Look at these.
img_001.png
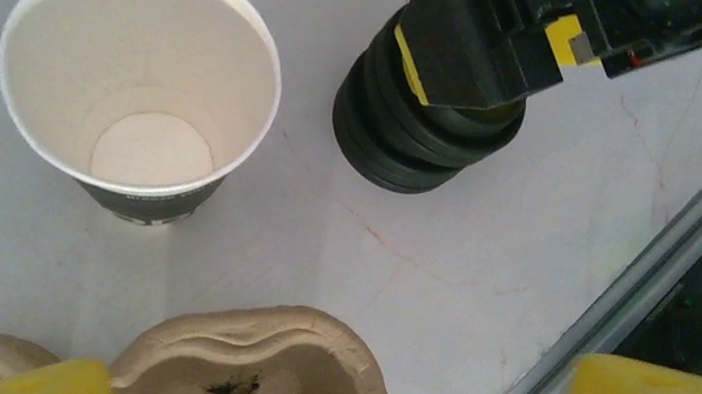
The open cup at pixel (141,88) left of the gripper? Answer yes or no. yes
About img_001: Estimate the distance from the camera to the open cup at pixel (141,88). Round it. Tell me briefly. Somewhere near 24 cm.
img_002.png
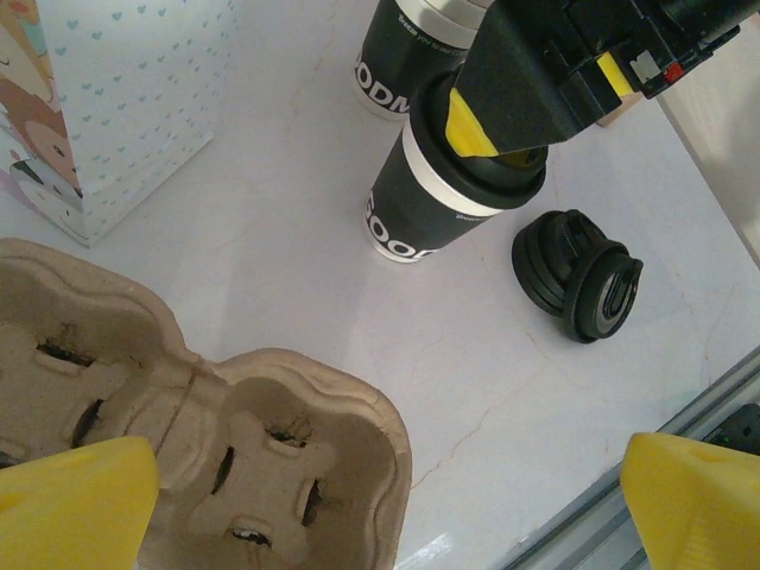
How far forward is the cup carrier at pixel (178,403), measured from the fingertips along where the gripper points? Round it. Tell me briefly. 8 cm.
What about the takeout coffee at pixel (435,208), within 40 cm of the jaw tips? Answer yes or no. yes
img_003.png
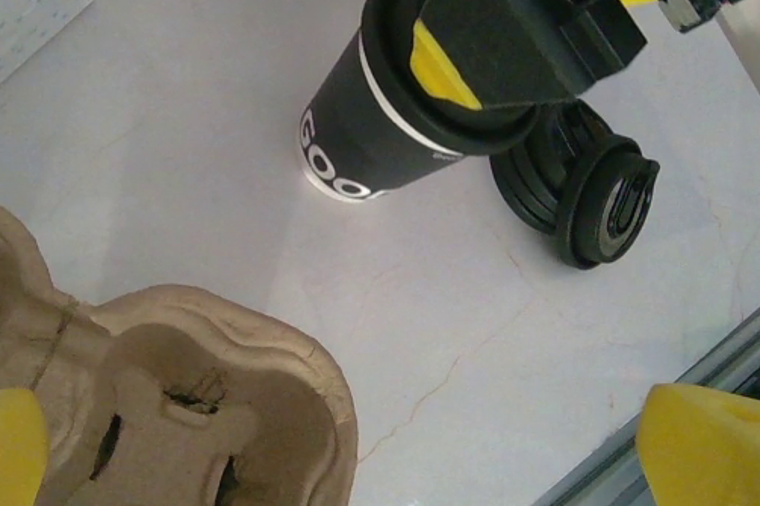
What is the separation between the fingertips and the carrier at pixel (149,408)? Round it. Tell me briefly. Around 15 cm to the carrier at pixel (149,408).
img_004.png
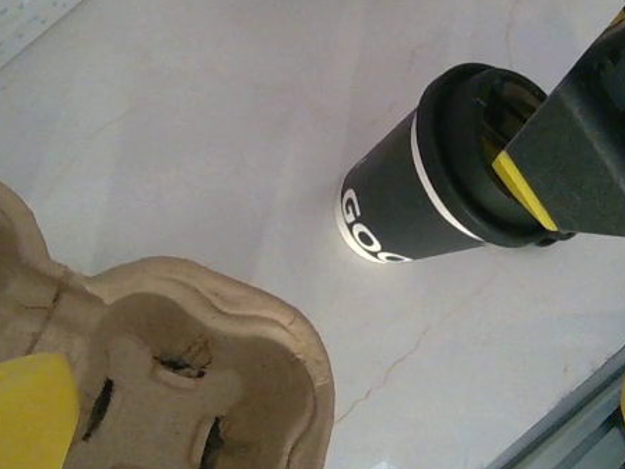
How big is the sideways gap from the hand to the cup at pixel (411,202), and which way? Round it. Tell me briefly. I'd say 3 cm right.
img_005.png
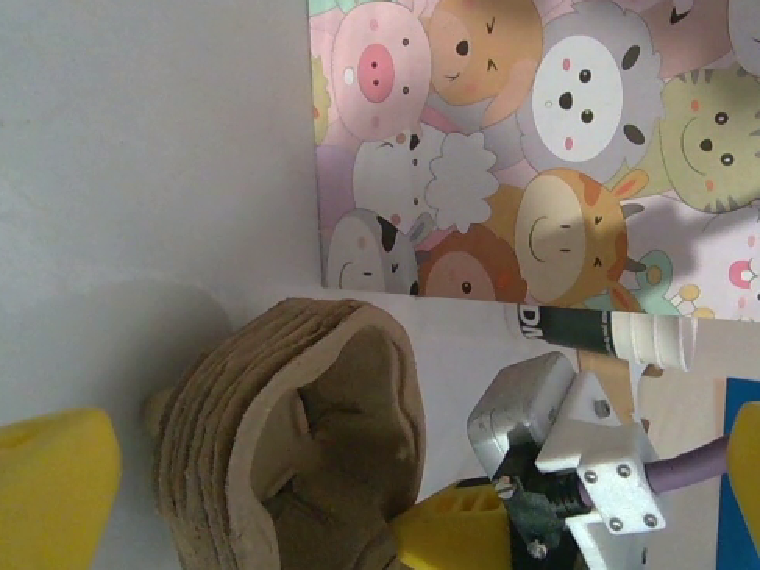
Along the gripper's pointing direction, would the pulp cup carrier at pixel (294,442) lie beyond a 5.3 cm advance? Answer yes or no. yes
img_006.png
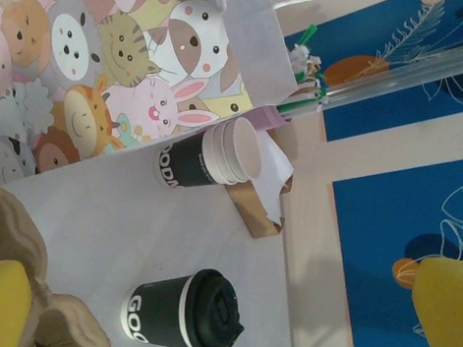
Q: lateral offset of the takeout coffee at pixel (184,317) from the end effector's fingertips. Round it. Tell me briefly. 3 cm left, roughly.
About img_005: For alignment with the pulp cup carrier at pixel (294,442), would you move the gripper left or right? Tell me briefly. For the pulp cup carrier at pixel (294,442), it's left.
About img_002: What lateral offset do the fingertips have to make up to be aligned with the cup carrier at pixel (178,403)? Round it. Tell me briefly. Should be 8 cm left.
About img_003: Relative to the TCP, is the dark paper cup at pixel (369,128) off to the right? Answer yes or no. yes
